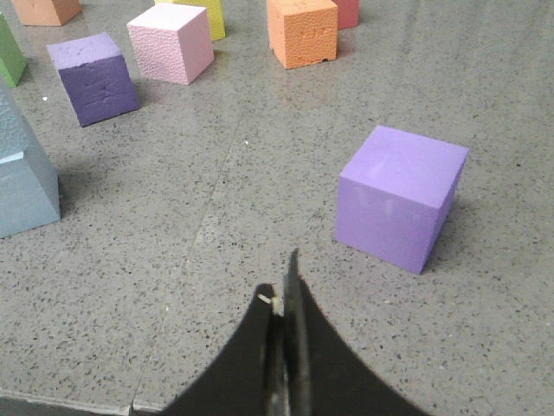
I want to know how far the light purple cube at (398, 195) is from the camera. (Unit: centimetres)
23.8 cm
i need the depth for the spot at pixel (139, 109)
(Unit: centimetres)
43.0 cm
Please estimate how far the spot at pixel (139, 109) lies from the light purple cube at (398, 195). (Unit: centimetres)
29.4 cm
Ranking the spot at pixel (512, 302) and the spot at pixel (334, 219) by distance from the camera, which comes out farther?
the spot at pixel (334, 219)
